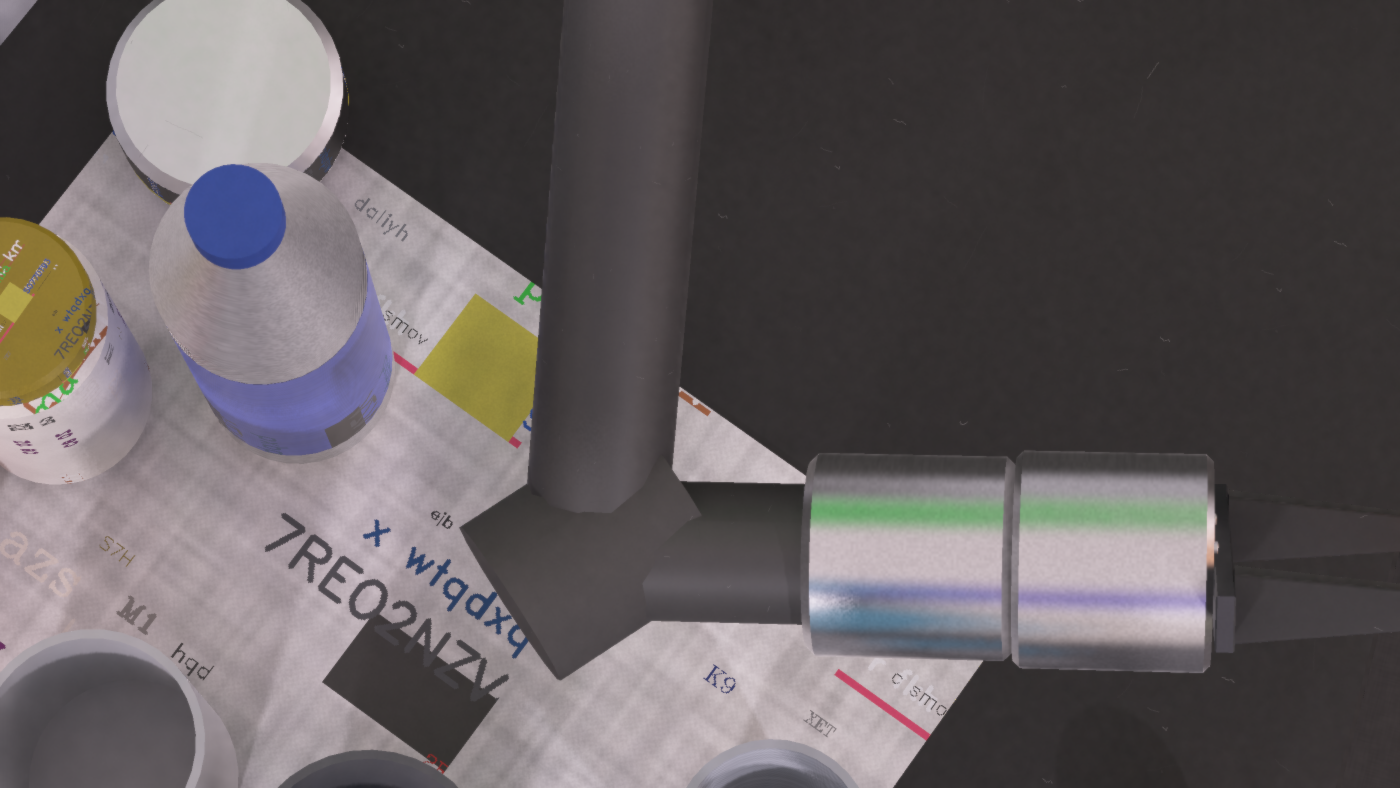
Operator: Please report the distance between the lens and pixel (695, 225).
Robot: ~4.5 feet
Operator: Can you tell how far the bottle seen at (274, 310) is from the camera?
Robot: ~3.9 feet
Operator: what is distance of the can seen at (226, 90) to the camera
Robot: ~4.4 feet
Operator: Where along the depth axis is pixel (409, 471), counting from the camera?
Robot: ~4.4 feet
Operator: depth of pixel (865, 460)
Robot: ~3.9 feet
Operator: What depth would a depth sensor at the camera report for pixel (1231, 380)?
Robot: ~4.5 feet
